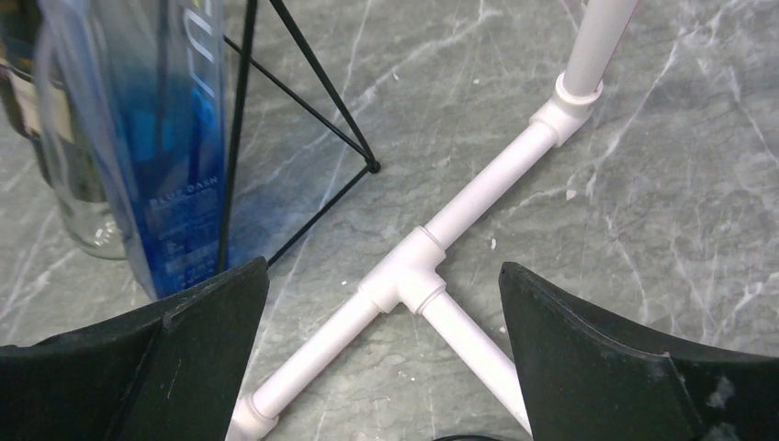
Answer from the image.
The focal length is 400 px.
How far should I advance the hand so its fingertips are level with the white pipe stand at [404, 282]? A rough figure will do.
7 centimetres
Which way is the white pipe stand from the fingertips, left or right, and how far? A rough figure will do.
Right: 1 centimetre
